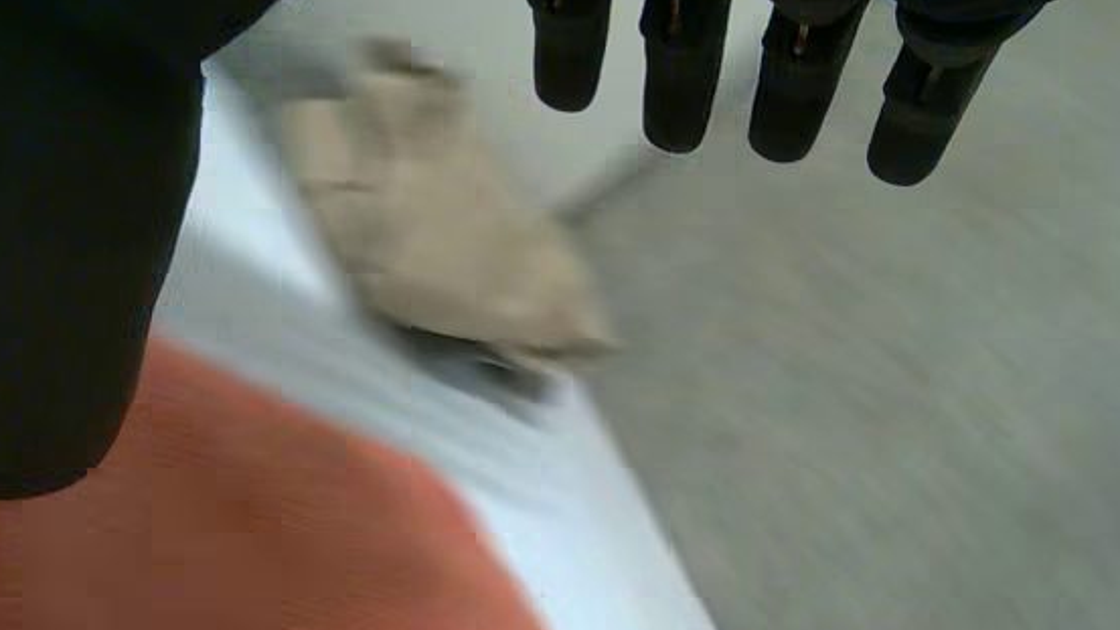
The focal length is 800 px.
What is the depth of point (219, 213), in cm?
39.2
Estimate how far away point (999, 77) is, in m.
0.72
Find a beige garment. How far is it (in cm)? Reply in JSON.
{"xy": [444, 248], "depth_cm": 44.2}
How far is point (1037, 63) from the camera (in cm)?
70.3
